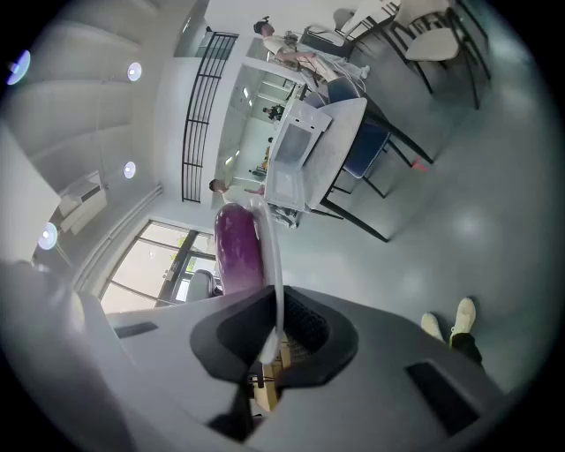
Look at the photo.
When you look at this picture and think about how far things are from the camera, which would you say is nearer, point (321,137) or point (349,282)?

Closer: point (321,137)

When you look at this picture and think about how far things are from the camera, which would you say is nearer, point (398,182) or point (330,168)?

Closer: point (330,168)

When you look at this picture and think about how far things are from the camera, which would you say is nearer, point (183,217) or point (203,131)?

Closer: point (203,131)

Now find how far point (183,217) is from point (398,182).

That's roughly 568.2 centimeters.

